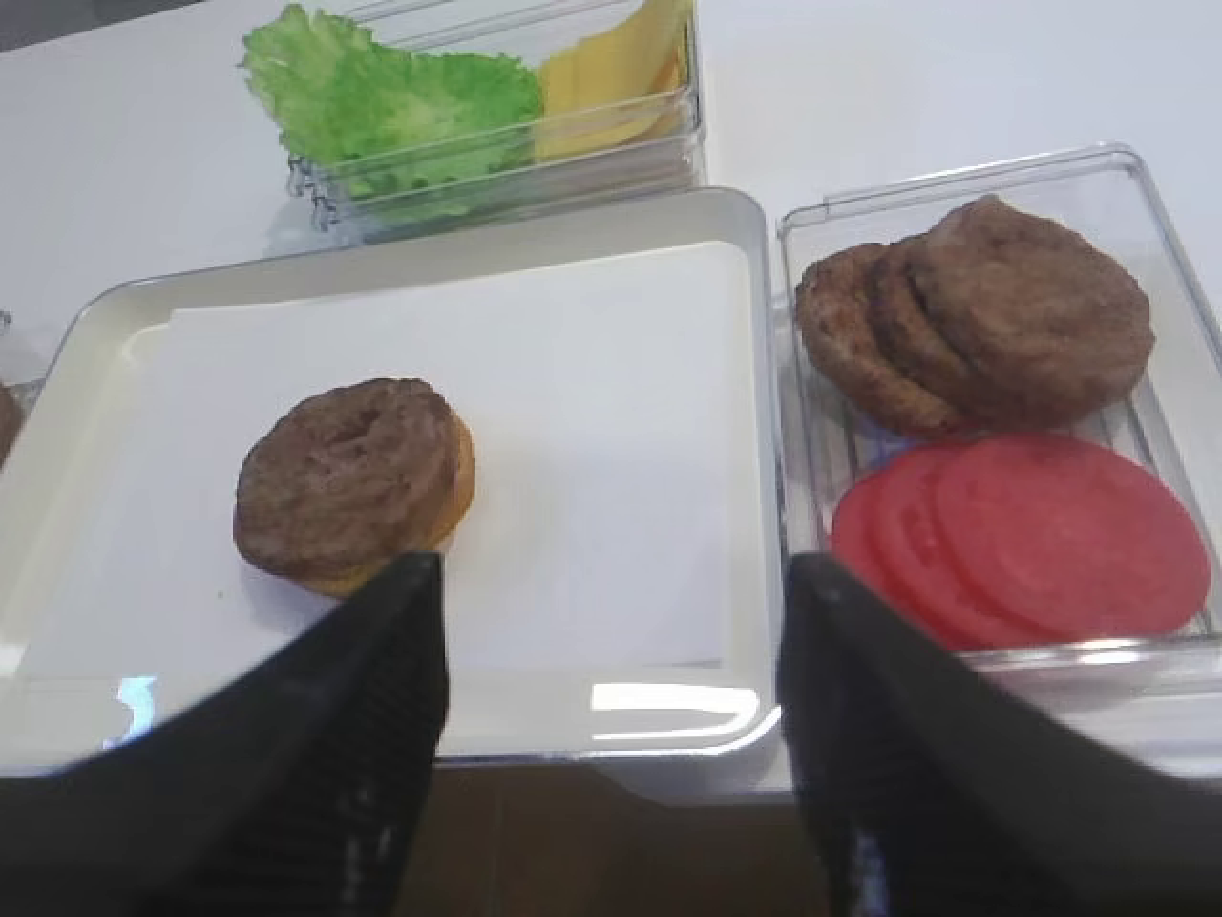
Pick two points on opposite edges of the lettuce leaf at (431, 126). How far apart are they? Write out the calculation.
Physical size ≈ 13.6 cm
Opposite edges: (248, 82), (532, 151)
Size in the image = √((532 - 248)² + (151 - 82)²) = 292 px
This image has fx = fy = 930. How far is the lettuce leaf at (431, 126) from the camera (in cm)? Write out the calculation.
Distance = focal length × physical size / size in the image = 930 × 13.6 / 292 = 43.3 cm
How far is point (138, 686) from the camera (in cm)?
38.4
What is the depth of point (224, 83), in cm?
63.9
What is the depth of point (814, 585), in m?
0.10
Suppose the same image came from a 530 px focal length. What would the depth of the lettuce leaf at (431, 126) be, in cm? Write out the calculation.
Distance = focal length × physical size / size in the image = 530 × 13.6 / 292 = 24.7 cm
